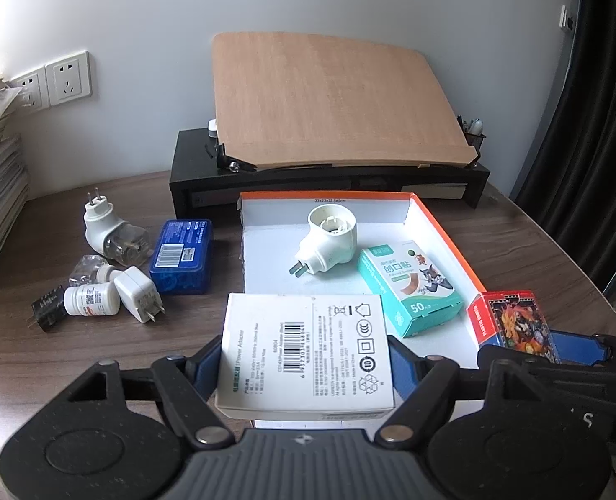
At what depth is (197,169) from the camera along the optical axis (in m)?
0.353

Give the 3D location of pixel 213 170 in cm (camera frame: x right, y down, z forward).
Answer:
(-11.3, -9.7, 35.5)

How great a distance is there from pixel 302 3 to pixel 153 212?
42.1 centimetres

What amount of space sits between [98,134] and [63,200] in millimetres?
135

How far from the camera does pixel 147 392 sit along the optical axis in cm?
8.4

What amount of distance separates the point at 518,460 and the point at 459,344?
0.882 ft

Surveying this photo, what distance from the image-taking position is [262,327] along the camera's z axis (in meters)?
0.135

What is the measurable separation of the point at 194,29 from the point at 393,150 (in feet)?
1.222

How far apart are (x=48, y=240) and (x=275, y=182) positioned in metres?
0.354

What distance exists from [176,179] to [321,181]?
19.4 cm

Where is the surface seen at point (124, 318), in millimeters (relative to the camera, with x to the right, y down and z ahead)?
(-185, 66, 269)

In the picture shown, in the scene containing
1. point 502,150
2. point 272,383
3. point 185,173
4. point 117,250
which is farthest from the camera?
point 502,150

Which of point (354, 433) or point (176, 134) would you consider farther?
point (176, 134)

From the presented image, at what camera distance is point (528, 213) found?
31.98 inches

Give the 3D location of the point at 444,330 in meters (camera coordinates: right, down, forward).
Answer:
(0.140, 0.081, 0.291)

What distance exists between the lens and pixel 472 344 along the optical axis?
11.02 inches

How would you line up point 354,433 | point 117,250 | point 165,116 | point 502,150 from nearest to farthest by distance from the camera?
point 354,433, point 117,250, point 165,116, point 502,150

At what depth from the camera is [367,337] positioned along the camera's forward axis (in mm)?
132

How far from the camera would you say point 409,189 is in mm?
474

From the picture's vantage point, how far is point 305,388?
117 mm

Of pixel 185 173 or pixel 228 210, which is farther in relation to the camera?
pixel 228 210

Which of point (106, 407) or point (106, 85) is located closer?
point (106, 407)

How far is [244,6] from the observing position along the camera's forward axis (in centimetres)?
38.5
